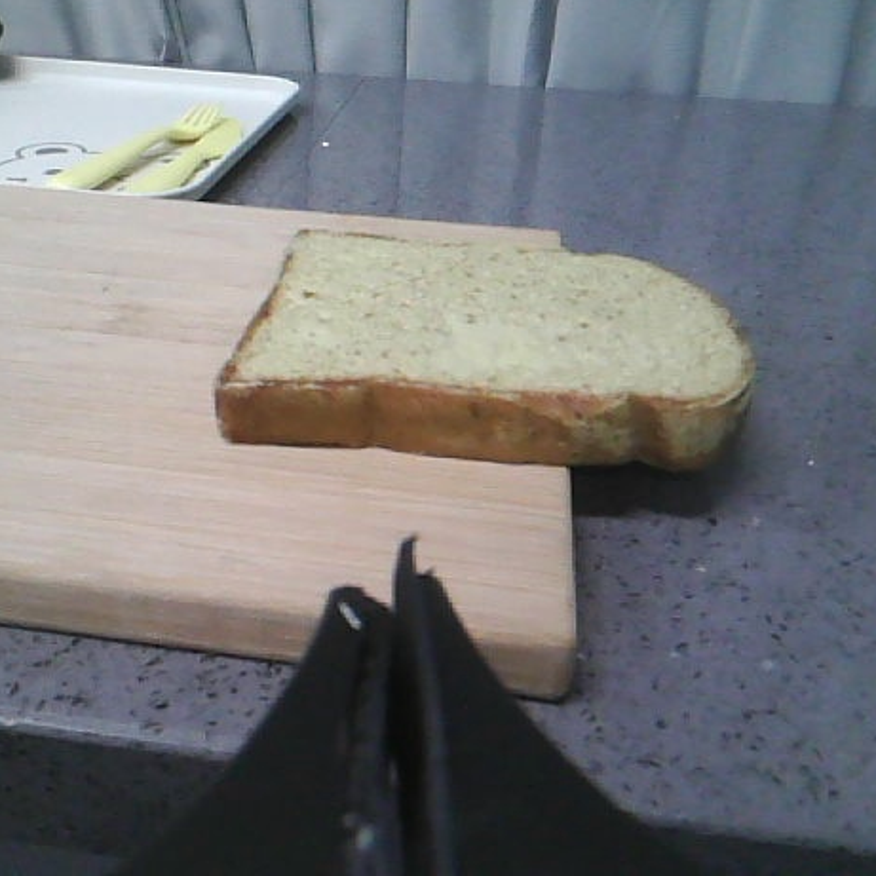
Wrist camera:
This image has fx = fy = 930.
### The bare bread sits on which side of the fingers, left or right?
It's right for the bare bread.

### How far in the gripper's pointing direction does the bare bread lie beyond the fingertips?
Something like 5.8 in.

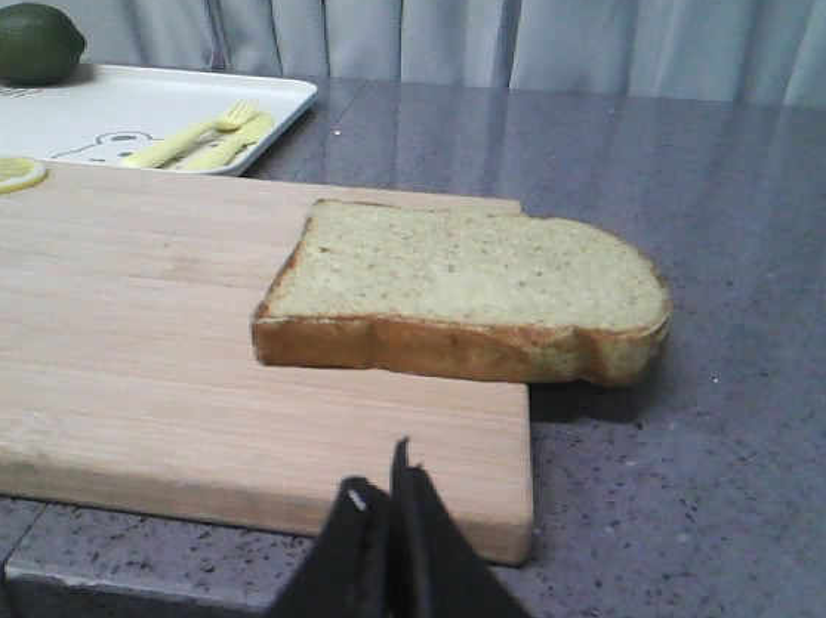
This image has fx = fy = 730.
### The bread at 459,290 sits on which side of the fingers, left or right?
It's right for the bread at 459,290.

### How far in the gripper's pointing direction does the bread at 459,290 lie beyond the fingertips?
Something like 5.9 in.

